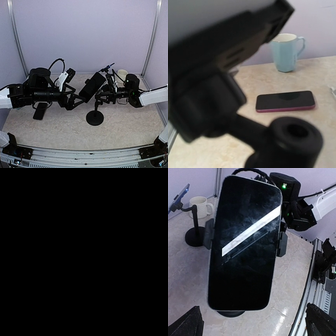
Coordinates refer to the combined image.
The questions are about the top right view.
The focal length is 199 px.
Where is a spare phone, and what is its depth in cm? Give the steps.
Position in the image: (285, 100)
Edge pixels: (256, 104), (314, 99)
Apparent size = sqrt((314 - 256)^2 + (104 - 99)^2) = 58 px
Physical size ≈ 14.7 cm
Distance = focal length * physical size / apparent size = 199 * 14.7 / 58 = 50.4 cm
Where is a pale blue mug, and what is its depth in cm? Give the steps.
Position in the image: (286, 52)
Edge pixels: (287, 33), (287, 72)
Apparent size = 72 - 33 = 39 px
Physical size ≈ 12.6 cm
Distance = focal length * physical size / apparent size = 199 * 12.6 / 39 = 64.3 cm
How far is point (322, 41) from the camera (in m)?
0.73
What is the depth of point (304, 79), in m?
0.59
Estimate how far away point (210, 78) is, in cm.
6.9
